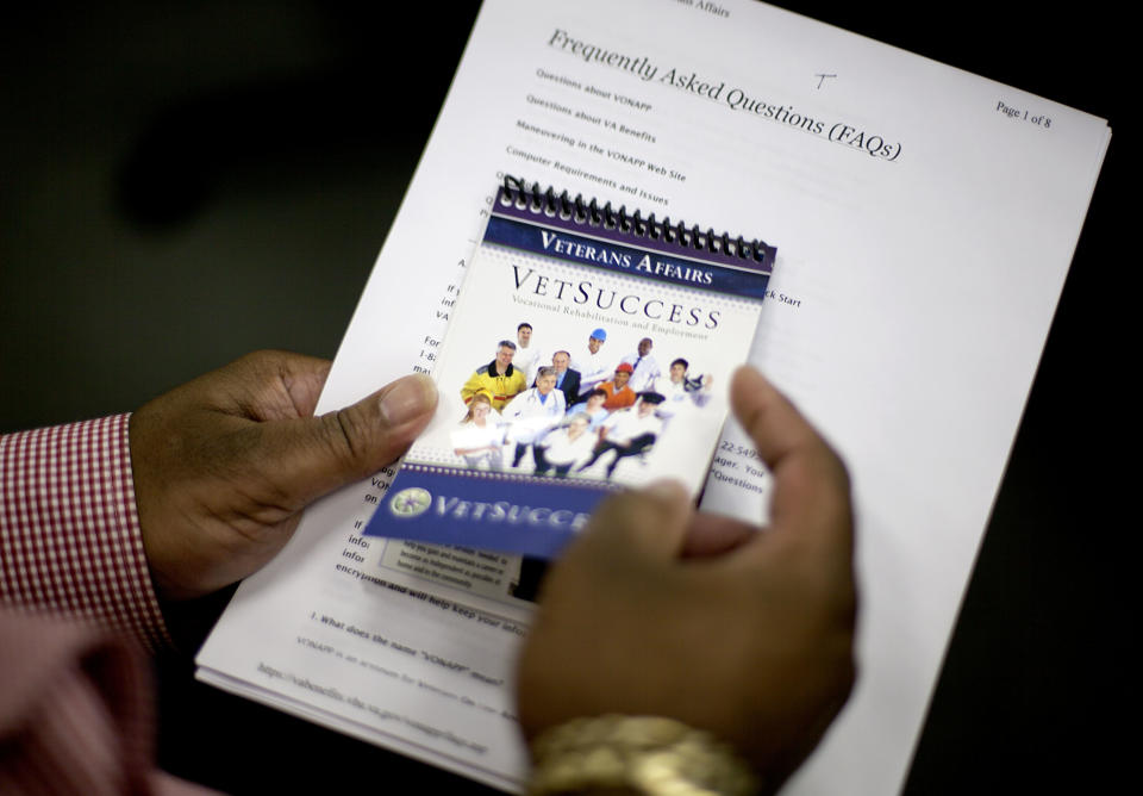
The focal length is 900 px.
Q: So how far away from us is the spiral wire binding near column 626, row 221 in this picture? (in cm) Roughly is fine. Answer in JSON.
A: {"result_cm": 29}
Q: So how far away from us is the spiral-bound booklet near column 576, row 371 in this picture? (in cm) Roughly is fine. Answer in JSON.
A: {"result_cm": 27}
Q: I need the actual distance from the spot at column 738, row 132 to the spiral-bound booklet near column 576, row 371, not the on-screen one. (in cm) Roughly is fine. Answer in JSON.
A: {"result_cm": 10}
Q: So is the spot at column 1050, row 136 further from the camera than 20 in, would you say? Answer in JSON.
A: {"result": false}
